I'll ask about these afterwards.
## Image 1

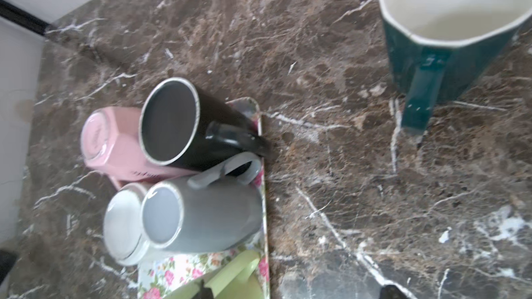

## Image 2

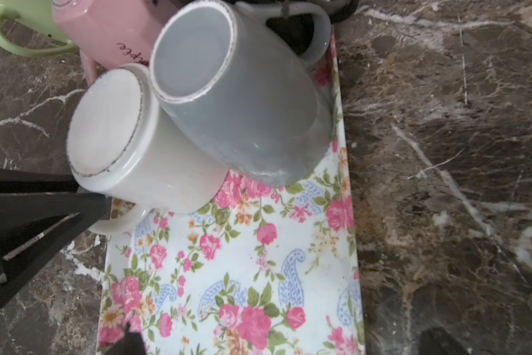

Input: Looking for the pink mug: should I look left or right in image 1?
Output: left
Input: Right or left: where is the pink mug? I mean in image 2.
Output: left
